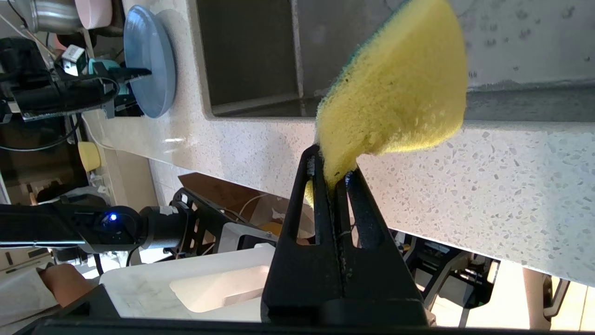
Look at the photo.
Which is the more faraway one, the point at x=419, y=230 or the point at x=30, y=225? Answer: the point at x=30, y=225
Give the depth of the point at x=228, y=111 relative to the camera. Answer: 52.3 cm
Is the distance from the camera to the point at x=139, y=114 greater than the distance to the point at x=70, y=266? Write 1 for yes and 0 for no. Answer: 0
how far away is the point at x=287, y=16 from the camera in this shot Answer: 59.1 cm
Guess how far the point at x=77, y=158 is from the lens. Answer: 124.2 cm
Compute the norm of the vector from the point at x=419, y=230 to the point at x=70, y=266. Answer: 129.9 cm
